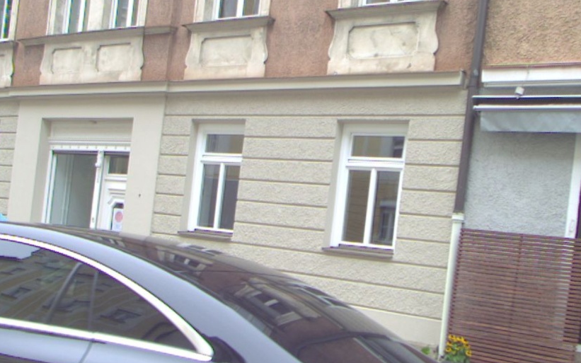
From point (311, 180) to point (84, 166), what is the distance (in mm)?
6283

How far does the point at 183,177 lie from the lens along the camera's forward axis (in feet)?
38.1

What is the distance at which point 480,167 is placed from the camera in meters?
8.96

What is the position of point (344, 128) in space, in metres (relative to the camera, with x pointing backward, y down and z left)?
(-10.29, -0.73, -0.77)

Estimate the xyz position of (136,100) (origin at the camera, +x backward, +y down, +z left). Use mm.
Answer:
(-12391, -1335, 2701)

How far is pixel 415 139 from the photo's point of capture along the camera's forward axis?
9.50 metres

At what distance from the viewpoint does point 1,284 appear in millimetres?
3432

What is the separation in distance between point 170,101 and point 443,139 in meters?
4.90

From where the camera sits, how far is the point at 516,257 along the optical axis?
856 centimetres

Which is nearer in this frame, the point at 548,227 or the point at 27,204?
the point at 548,227

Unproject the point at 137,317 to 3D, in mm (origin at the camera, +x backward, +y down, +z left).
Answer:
(-2904, 552, 648)

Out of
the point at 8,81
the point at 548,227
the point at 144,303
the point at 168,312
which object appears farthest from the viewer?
the point at 8,81

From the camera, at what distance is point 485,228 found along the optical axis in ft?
28.9

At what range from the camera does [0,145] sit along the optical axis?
1434 centimetres

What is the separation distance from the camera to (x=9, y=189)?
14035 millimetres

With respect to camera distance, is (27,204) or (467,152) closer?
(467,152)

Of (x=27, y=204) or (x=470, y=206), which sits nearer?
(x=470, y=206)

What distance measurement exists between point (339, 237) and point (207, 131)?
3.06 m

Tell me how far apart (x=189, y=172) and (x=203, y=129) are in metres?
0.74

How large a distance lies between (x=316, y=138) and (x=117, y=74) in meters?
4.33

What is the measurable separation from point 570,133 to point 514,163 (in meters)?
0.72

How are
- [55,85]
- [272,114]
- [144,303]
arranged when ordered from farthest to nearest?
[55,85], [272,114], [144,303]

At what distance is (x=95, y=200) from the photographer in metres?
14.7
